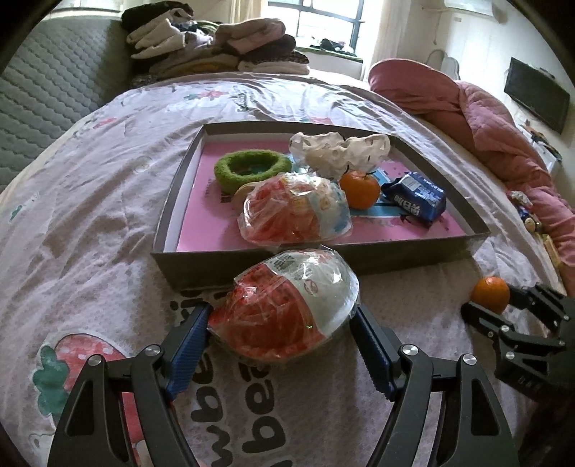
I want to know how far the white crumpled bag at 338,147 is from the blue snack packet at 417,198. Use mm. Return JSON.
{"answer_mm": 92}
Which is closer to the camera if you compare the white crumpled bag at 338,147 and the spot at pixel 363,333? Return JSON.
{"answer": "spot at pixel 363,333"}
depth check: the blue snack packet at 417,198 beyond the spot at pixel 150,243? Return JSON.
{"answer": true}
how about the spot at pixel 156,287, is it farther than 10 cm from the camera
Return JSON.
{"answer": true}
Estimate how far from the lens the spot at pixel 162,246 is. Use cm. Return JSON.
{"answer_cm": 12.1}
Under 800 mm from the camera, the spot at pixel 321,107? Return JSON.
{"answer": true}
